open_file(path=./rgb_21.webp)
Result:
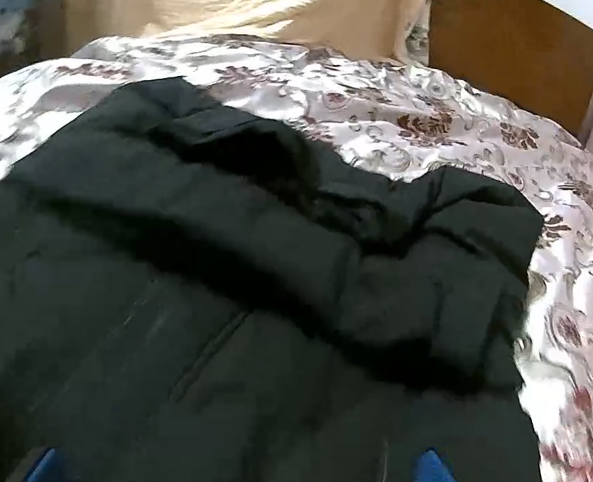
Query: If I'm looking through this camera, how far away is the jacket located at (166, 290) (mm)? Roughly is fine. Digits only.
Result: 286
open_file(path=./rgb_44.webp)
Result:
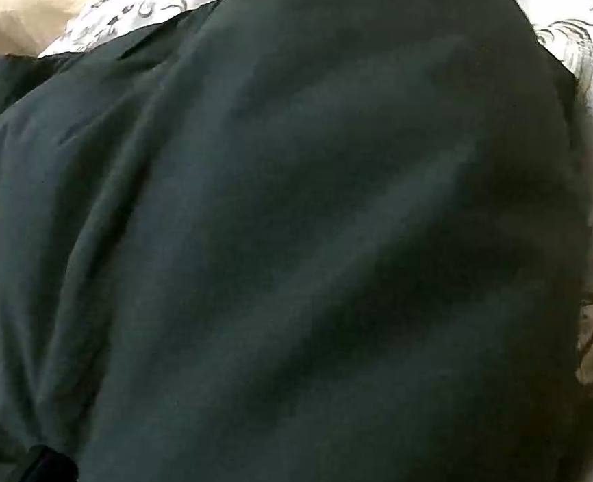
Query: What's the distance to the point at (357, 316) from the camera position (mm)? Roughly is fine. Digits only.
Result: 71
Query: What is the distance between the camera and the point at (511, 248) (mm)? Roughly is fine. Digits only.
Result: 72
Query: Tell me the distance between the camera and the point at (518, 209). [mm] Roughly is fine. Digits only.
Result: 76
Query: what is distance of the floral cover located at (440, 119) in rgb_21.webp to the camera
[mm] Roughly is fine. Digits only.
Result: 829
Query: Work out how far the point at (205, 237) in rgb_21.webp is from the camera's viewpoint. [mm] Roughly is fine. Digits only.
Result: 289
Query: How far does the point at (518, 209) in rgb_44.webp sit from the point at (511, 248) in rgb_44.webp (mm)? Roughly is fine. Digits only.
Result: 9
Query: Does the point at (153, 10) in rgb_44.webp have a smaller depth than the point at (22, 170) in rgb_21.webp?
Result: No
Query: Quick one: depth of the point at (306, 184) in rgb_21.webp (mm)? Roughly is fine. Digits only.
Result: 354
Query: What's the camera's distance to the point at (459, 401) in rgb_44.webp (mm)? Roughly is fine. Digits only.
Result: 61
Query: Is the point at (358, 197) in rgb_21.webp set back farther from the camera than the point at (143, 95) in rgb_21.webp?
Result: No
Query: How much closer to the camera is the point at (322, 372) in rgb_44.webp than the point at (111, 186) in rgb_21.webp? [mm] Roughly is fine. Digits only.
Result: 248
